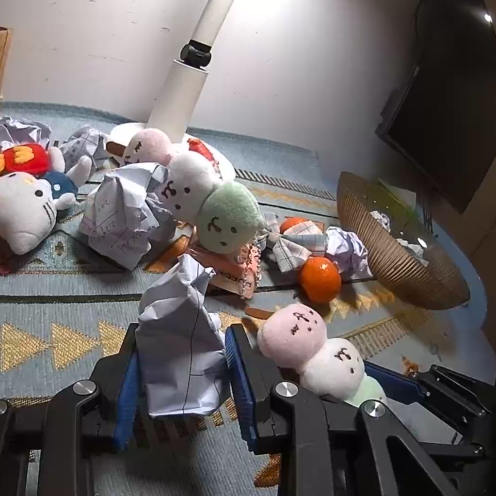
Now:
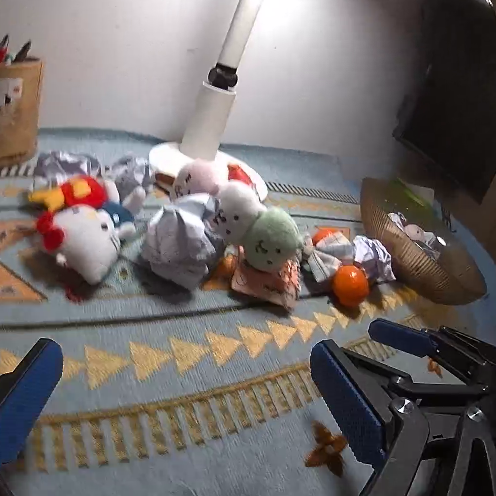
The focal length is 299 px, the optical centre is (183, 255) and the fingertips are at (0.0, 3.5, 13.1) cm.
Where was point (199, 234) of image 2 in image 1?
[138, 203]
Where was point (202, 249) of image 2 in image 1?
[142, 221]
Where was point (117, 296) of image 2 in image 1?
[47, 271]
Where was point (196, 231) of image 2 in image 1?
[136, 199]
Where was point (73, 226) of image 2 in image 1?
[6, 191]
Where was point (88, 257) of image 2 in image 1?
[18, 225]
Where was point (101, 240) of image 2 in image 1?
[33, 207]
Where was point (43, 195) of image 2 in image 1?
out of view
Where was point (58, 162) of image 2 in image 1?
[7, 128]
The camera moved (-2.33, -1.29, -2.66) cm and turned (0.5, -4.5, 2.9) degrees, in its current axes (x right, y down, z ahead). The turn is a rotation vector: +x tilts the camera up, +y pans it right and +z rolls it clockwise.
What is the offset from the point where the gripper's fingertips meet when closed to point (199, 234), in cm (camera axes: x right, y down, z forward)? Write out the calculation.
Same point in image 1: (138, 203)
Lens distortion: small
Corrected for the turn = (138, 203) rotated by (-0.5, 4.5, -2.9) degrees = (159, 208)
Parallax in x = 159 − 199 = -40 px
Pixels from centre = 159 − 183 = -24 px
Depth = (focal length × move right − pixels from centre × move ahead) ÷ parallax = (299 × (-2.33) − (-24) × (-2.66)) ÷ (-40) = (-696.67 − 63.84) ÷ (-40) = -760.51 ÷ (-40) = 19.0 cm
Right of the camera = (x − centre x) × depth ÷ focal length = (199 − 183) × 19.0 ÷ 299 = 1.0 cm
Down from the camera = (y − centre y) × depth ÷ focal length = (234 − 255) × 19.0 ÷ 299 = -1.3 cm
From the fingertips = (right, down, depth) − fingertips = (1.0, -1.3, 19.0) − (0.0, 3.5, 13.1) = (1.0, -4.8, 5.9) cm
Between the fingers? no
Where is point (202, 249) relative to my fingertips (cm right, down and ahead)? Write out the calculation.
Same point in image 1: (142, 221)
Lens distortion: small
Corrected for the turn = (142, 221) rotated by (-0.5, 4.5, -2.9) degrees = (164, 225)
Parallax in x = 164 − 202 = -38 px
Pixels from centre = 164 − 183 = -19 px
Depth = (focal length × move right − pixels from centre × move ahead) ÷ parallax = (299 × (-2.33) − (-19) × (-2.66)) ÷ (-38) = (-696.67 − 50.54) ÷ (-38) = -747.21 ÷ (-38) = 19.7 cm
Right of the camera = (x − centre x) × depth ÷ focal length = (202 − 183) × 19.7 ÷ 299 = 1.3 cm
Down from the camera = (y − centre y) × depth ÷ focal length = (249 − 255) × 19.7 ÷ 299 = -0.4 cm
From the fingertips = (right, down, depth) − fingertips = (1.3, -0.4, 19.7) − (0.0, 3.5, 13.1) = (1.3, -3.9, 6.6) cm
Between the fingers? no
